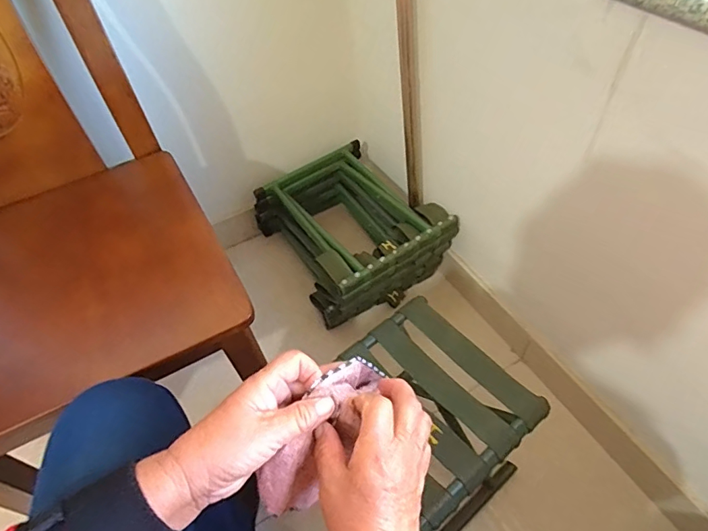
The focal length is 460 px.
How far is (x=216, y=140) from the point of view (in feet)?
3.567

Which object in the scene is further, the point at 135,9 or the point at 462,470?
the point at 135,9

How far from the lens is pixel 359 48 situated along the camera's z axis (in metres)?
1.105

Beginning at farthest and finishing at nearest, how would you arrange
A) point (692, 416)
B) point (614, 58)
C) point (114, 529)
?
point (692, 416) → point (614, 58) → point (114, 529)

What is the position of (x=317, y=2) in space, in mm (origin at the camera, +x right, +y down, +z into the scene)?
(-79, -579, 1015)

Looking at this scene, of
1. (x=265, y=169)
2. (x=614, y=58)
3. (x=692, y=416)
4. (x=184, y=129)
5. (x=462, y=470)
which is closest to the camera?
(x=614, y=58)

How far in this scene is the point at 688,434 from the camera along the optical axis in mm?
717

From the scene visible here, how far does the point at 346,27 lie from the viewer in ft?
3.503

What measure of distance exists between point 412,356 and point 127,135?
24.17 inches

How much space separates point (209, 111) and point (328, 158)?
300 millimetres

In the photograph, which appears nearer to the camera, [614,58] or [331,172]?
[614,58]

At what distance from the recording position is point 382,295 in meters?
1.060

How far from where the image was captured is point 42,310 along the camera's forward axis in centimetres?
62.1

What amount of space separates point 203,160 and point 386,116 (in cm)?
48.1

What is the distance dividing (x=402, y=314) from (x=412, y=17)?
525mm

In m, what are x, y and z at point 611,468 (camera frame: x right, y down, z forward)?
(0.461, 0.364, 0.827)

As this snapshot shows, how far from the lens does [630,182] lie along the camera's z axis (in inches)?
23.77

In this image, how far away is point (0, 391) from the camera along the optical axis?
0.543 metres

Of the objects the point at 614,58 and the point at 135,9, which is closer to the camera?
the point at 614,58

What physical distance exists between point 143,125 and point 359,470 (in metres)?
0.710

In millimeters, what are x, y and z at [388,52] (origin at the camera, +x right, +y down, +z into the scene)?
(83, -518, 1124)

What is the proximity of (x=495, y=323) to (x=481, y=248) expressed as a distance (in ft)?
0.629

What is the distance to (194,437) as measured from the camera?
347 mm
